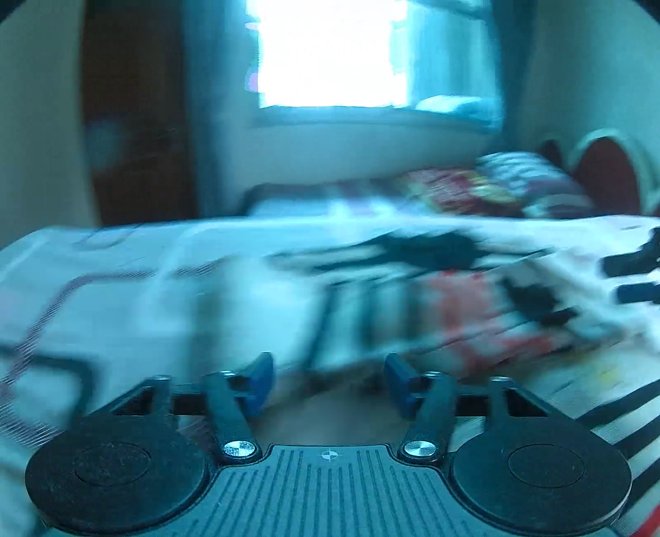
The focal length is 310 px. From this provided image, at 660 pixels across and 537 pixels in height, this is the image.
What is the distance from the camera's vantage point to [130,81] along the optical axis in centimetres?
120.3

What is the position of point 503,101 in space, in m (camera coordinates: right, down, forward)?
(1.139, -1.223, 1.488)

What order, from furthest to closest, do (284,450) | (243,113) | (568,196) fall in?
1. (243,113)
2. (568,196)
3. (284,450)

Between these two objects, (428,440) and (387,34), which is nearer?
(428,440)

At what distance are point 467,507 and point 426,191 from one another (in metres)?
1.403

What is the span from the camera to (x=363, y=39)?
1.406 meters

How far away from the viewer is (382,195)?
151.8cm

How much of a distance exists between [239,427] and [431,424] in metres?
0.051

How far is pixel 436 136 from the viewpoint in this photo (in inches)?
66.51

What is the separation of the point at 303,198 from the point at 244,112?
64.2cm

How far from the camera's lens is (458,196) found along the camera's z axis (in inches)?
47.16

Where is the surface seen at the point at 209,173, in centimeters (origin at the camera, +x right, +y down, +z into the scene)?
(-64.6, -61.8, 146.7)

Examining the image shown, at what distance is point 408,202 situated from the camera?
1.434 metres

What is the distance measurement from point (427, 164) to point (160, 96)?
168.2cm

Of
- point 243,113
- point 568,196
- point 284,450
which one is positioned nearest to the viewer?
point 284,450

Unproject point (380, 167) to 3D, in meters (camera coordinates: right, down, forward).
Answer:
(0.310, -0.735, 1.744)

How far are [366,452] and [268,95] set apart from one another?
1907mm

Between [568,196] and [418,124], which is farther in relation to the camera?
[418,124]

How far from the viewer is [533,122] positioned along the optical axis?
1.565m

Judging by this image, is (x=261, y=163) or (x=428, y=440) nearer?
(x=428, y=440)

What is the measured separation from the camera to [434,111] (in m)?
1.618

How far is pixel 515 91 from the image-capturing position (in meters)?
1.440

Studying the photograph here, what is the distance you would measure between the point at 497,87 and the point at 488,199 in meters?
1.027
